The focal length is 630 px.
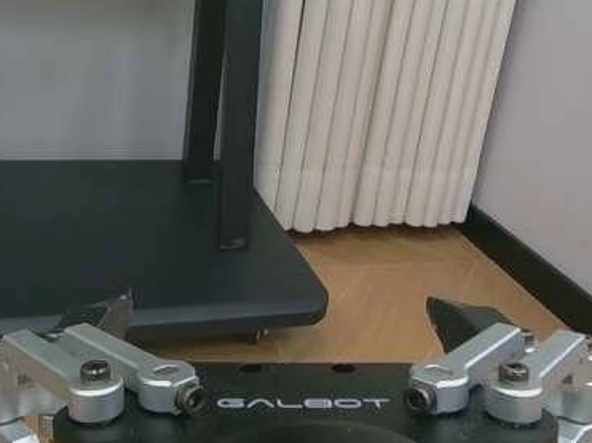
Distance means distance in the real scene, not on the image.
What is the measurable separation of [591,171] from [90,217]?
2.254 ft

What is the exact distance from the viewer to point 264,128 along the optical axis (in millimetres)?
930

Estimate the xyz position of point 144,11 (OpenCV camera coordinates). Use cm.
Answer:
(-23.5, -32.6, 92.9)

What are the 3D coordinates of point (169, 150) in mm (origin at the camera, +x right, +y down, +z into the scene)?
(-215, -122, 1046)

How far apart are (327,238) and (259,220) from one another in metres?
0.209

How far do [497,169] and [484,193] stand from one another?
2.10 inches

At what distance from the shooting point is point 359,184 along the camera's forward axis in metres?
1.013

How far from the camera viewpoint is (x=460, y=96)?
0.987 meters

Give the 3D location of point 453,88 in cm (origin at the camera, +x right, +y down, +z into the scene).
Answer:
(24.5, -20.9, 97.8)

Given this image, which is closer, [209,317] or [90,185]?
[209,317]

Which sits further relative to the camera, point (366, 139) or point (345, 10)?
point (366, 139)

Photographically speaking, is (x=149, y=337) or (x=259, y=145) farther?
(x=259, y=145)

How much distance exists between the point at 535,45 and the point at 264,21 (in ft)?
1.367

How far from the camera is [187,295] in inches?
27.19

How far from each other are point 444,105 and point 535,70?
14.4 cm

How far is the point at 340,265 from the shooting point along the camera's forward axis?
97.9 cm

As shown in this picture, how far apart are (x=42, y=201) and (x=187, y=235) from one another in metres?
0.210

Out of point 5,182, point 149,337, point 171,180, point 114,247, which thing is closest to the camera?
point 149,337

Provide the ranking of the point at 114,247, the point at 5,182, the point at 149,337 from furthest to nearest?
the point at 5,182, the point at 114,247, the point at 149,337

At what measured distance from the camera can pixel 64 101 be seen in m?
0.953

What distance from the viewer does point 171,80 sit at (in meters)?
0.992

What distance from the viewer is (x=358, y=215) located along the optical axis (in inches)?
40.59

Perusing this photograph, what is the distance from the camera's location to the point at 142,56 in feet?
3.150
